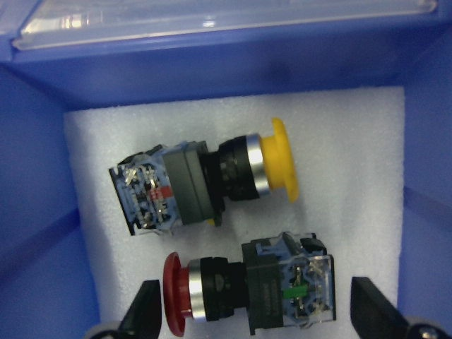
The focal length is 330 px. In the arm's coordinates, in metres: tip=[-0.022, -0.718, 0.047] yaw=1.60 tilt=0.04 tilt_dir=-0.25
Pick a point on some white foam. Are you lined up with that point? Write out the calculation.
White foam: at (346, 133)
Where the gripper would land: (253, 288)
Error right in the image ≈ 0.050 m
Error up in the image ≈ 0.074 m
Image right, in the arm's axes = (cos(yaw), sin(yaw)) = (cos(1.60), sin(1.60)) = (-0.029, 1.000)
Image up, in the arm's axes = (-sin(yaw), cos(yaw)) = (-1.000, -0.029)
Move = error right × image right + error up × image up = 0.050 × (-0.029, 1.000) + 0.074 × (-1.000, -0.029) = (-0.075, 0.048) m
Goal = tip + move = (-0.022, -0.718) + (-0.075, 0.048) = (-0.097, -0.670) m
Length of the move = √((-0.075)² + 0.048²) = 0.089 m
Lined up (within 0.02 m)? 0.089 ≥ 0.02, so no
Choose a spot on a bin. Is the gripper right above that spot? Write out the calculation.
Bin: at (404, 49)
Where the gripper would land: (253, 288)
Error right in the image ≈ 0.065 m
Error up in the image ≈ 0.109 m
Image right, in the arm's axes = (cos(yaw), sin(yaw)) = (cos(1.60), sin(1.60)) = (-0.029, 1.000)
Image up, in the arm's axes = (-sin(yaw), cos(yaw)) = (-1.000, -0.029)
Move = error right × image right + error up × image up = 0.065 × (-0.029, 1.000) + 0.109 × (-1.000, -0.029) = (-0.111, 0.062) m
Goal = tip + move = (-0.022, -0.718) + (-0.111, 0.062) = (-0.133, -0.656) m
Length of the move = √((-0.111)² + 0.062²) = 0.127 m
Lined up (within 0.02 m)? 0.127 ≥ 0.02, so no
